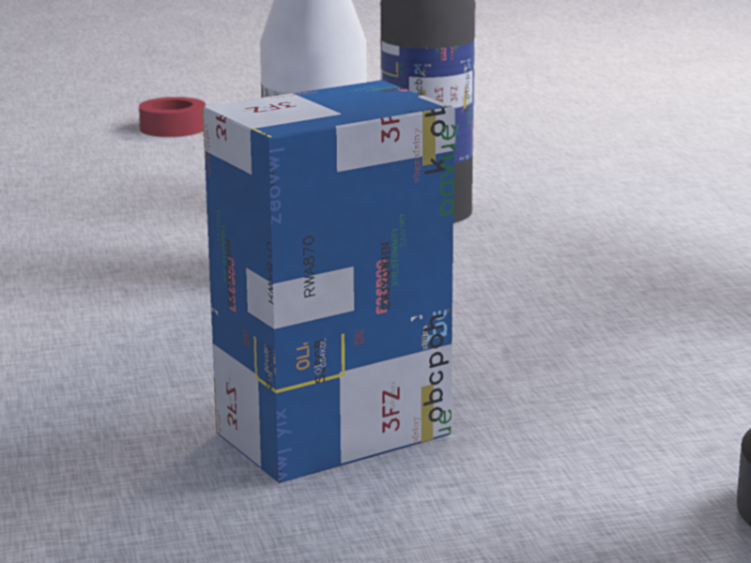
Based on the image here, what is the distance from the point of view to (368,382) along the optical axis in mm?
748

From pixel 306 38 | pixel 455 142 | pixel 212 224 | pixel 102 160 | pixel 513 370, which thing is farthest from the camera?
pixel 102 160

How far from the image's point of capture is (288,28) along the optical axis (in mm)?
920

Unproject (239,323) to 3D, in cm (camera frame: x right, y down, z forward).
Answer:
(-6.0, 1.8, 74.0)

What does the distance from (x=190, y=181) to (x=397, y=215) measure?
1.505 ft

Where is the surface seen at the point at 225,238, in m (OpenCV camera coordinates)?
(-0.066, -0.019, 0.736)

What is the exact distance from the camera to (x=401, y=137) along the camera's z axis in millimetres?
718

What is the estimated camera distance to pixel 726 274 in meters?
0.985

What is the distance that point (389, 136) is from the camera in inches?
28.12

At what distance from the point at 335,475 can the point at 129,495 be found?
91 mm

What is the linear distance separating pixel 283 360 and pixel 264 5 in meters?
1.084

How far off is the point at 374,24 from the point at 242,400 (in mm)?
955

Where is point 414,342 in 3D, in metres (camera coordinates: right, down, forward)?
(0.018, 0.027, 0.755)

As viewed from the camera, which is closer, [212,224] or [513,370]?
[212,224]

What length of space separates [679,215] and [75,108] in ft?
1.714

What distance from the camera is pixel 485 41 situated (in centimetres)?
158.1

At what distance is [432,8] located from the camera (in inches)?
40.28

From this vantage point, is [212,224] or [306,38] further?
[306,38]

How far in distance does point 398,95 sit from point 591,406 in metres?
0.184

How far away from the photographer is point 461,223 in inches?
42.33

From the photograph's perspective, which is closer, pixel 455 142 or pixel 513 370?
pixel 513 370

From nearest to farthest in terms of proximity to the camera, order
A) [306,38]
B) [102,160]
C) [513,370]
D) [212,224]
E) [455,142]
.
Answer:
[212,224], [513,370], [306,38], [455,142], [102,160]

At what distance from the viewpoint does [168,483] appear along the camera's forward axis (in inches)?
29.11
